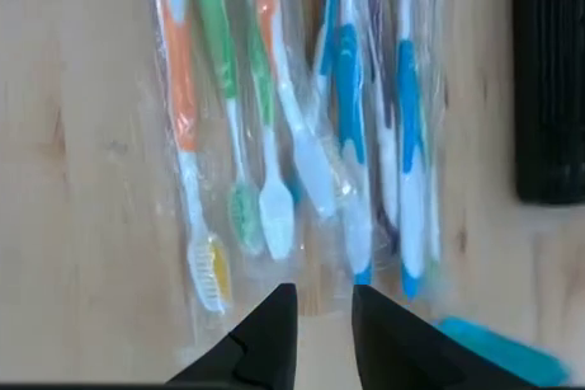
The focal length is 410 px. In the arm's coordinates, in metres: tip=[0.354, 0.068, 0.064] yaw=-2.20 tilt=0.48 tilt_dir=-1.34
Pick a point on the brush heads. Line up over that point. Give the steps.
Brush heads: at (274, 229)
Where the gripper would land: (252, 271)
Error right in the image ≈ 0.009 m
Error up in the image ≈ 0.019 m
Image right, in the arm's axes = (cos(yaw), sin(yaw)) = (cos(-2.20), sin(-2.20)) = (-0.589, -0.808)
Image up, in the arm's axes = (-sin(yaw), cos(yaw)) = (0.808, -0.589)
Move = error right · image right + error up · image up = 0.009 · (-0.589, -0.808) + 0.019 · (0.808, -0.589) = (0.010, -0.018) m
Target = tip + move = (0.354, 0.068) + (0.010, -0.018) = (0.364, 0.050) m
Length of the move = √(0.010² + (-0.018)²) = 0.021 m
Lined up before moving (within 0.02 m)? 0.021 ≥ 0.02, so no
